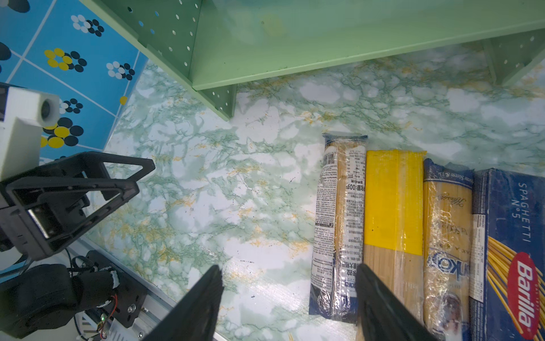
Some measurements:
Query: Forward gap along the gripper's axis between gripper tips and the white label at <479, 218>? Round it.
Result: About 14 centimeters
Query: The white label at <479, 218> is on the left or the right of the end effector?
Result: Right
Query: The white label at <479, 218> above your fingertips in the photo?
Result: Yes
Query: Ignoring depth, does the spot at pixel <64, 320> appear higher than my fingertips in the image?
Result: No
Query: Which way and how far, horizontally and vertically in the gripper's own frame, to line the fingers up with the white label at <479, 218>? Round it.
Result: Right by 26 centimeters, down by 8 centimeters
